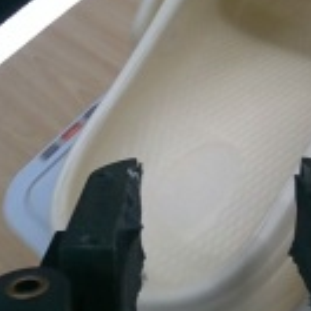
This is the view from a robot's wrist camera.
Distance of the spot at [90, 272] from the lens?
The spot at [90, 272] sits about 3.1 in away.
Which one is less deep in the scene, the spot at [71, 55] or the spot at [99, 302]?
That would be the spot at [99, 302].
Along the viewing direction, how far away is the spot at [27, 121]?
Looks like 18.9 in.
